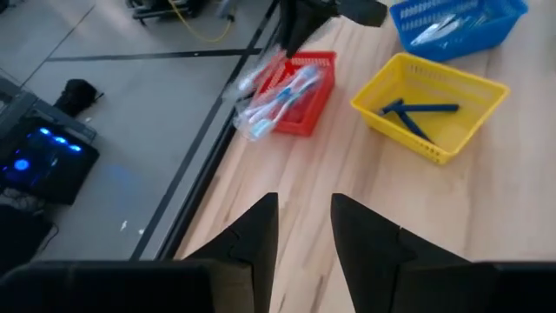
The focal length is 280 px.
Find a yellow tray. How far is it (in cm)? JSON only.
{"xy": [415, 79], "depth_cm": 41.6}
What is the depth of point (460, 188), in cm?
34.2
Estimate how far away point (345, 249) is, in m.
0.089
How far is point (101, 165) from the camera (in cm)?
213.0
